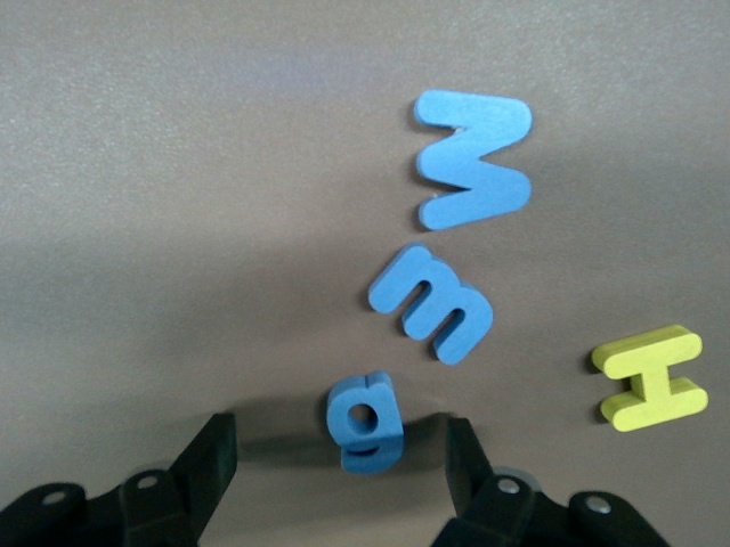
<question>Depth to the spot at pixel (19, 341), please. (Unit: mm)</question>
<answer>~143 millimeters</answer>
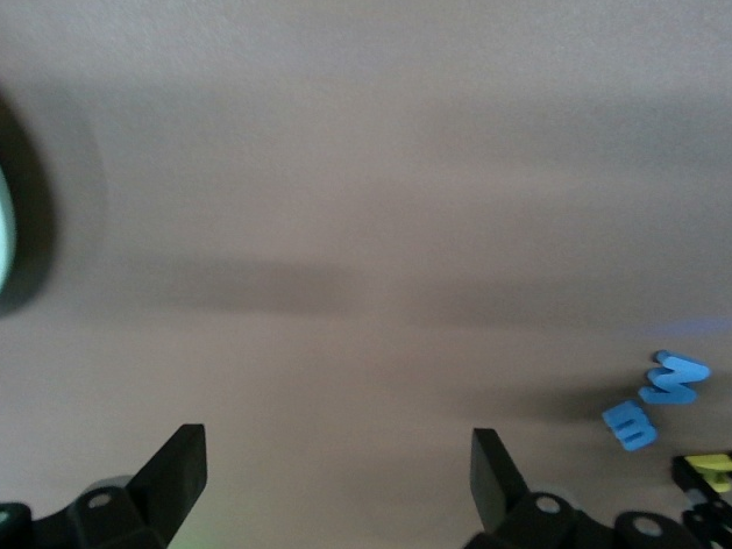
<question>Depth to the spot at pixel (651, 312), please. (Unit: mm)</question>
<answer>~279 millimeters</answer>
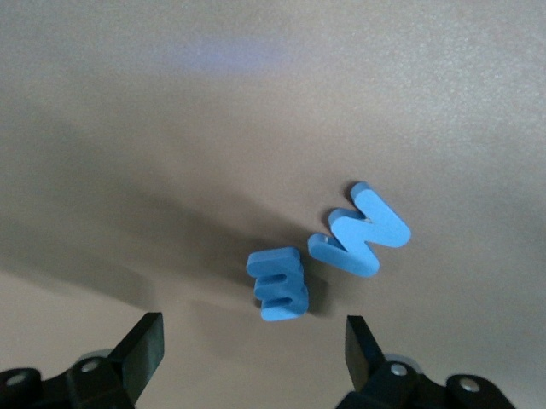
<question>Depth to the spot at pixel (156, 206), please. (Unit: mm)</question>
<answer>~145 millimeters</answer>
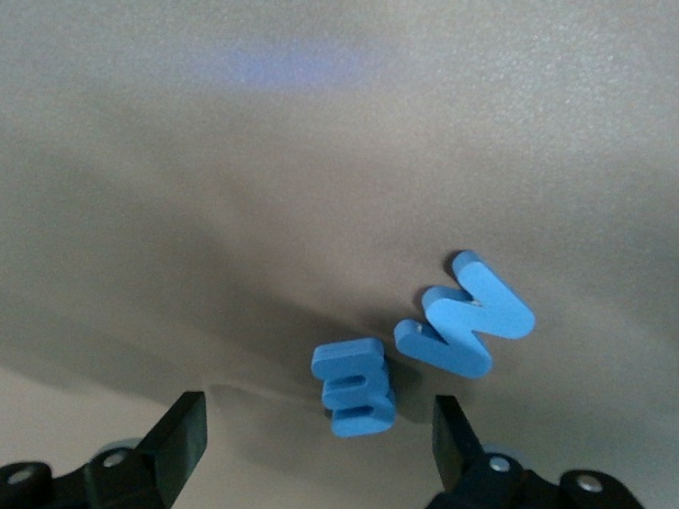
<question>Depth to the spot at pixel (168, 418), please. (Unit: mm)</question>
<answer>~130 millimeters</answer>
